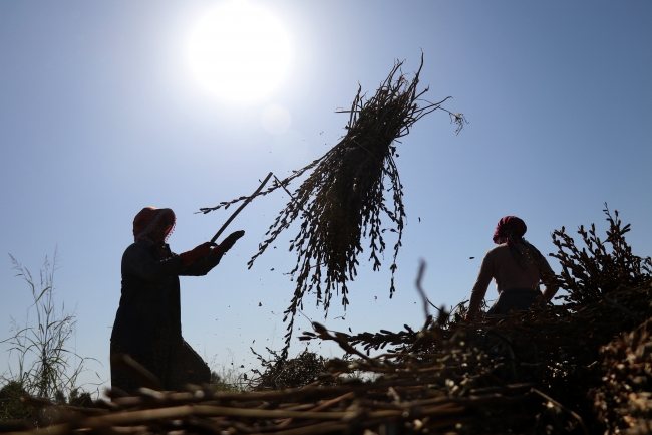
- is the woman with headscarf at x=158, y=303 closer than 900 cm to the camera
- yes
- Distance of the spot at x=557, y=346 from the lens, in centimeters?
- It's 270.9 cm away.
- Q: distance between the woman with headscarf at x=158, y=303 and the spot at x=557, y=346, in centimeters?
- 301.4 cm or so.
